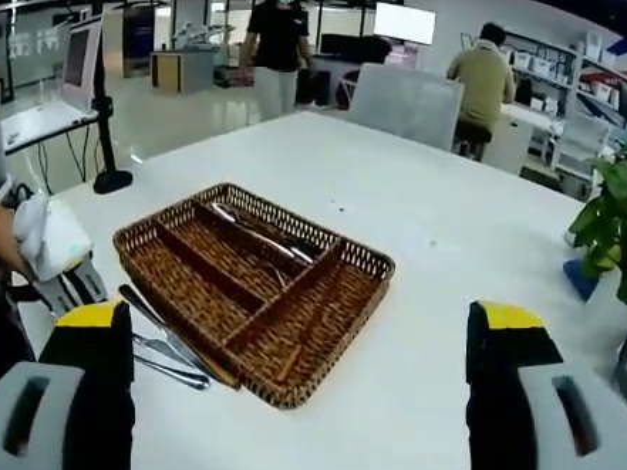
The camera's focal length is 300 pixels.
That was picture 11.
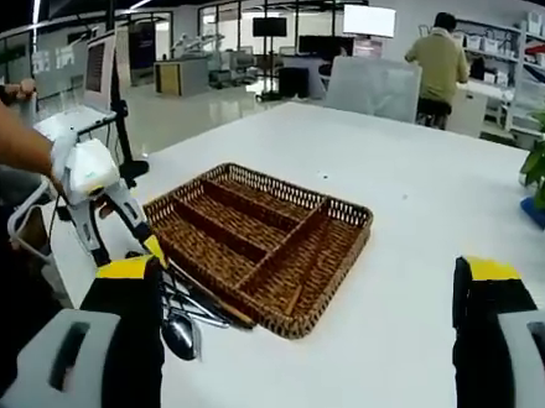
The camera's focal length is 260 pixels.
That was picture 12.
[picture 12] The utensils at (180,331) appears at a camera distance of 306 millimetres.
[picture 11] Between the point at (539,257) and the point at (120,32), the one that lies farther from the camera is the point at (120,32).
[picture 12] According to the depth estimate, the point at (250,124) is 978 millimetres from the camera.
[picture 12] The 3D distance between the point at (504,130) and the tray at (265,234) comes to 2753 millimetres.
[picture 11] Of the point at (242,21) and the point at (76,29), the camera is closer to the point at (76,29).
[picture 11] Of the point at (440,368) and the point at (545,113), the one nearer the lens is the point at (440,368).
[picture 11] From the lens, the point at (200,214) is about 509 millimetres away.
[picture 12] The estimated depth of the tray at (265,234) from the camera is 461 millimetres.
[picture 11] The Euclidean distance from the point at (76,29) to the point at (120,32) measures 6077 millimetres.
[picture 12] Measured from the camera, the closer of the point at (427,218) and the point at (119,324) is the point at (119,324).
